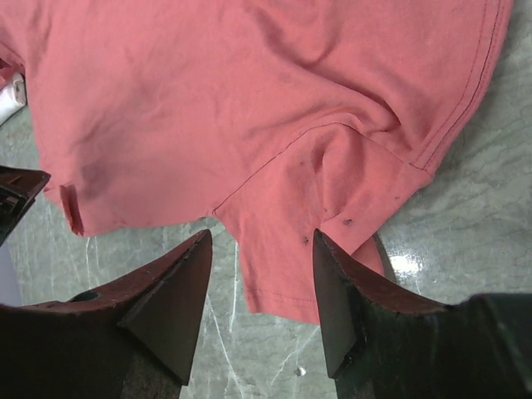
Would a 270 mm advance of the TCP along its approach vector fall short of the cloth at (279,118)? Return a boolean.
false
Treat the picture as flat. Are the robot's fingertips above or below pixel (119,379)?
above
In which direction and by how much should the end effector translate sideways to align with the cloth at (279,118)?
right 10 mm
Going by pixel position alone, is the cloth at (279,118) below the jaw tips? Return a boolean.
false
